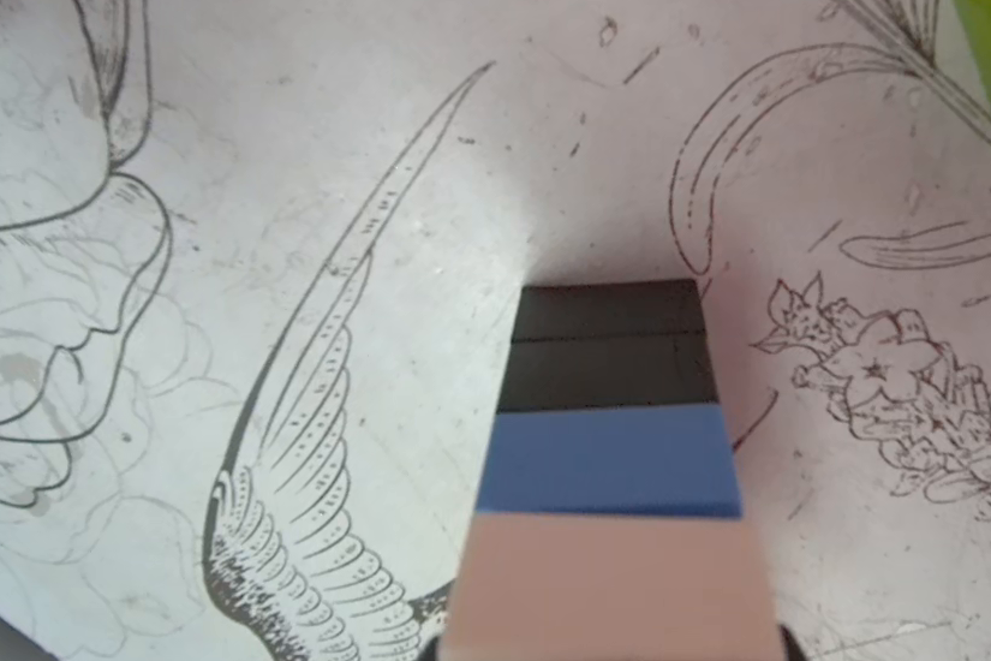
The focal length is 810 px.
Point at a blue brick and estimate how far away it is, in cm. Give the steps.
Position in the image: (590, 459)
Edge pixels: (487, 454), (732, 461)
Apparent size = sqrt((732 - 487)**2 + (461 - 454)**2) = 245 px
Physical size ~ 3.0 cm
Distance from the camera = focal length * physical size / apparent size = 810 * 3.0 / 245 = 9.9 cm
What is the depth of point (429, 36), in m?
0.133
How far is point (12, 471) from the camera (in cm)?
16.1
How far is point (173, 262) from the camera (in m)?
0.146
